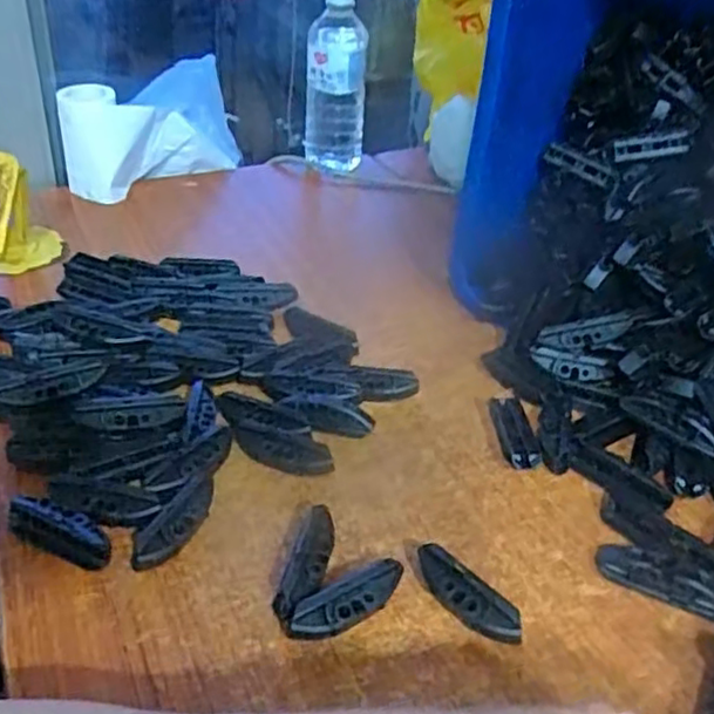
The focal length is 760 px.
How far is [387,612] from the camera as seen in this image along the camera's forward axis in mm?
421

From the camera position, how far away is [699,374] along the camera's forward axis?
555 millimetres

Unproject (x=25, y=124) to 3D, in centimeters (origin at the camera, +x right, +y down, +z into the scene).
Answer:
(-38.1, -26.7, 86.3)

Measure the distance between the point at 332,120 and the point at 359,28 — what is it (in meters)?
0.109

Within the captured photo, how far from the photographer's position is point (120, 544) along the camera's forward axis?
0.450 metres

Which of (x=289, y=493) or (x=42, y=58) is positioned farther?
(x=42, y=58)

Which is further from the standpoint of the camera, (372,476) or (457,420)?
(457,420)

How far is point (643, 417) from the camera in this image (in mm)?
536

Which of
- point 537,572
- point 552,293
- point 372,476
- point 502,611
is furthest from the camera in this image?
point 552,293

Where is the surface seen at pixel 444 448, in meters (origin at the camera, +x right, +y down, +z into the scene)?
(0.062, 0.064, 0.538)

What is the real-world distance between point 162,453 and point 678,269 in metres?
0.422

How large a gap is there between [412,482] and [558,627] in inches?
5.12

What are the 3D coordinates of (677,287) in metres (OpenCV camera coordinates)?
(0.253, -0.055, 0.601)

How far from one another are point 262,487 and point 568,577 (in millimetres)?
196

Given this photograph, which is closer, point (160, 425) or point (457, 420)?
point (160, 425)

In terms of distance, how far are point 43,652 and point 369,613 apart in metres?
0.168

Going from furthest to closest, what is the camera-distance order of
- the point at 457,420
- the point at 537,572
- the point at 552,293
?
the point at 552,293 > the point at 457,420 > the point at 537,572

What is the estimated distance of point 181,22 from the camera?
217.6 centimetres

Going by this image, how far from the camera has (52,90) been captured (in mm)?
799

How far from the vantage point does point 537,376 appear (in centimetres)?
58.4

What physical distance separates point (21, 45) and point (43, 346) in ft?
1.326

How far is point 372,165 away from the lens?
96.8 centimetres

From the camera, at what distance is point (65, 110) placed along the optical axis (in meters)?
0.817
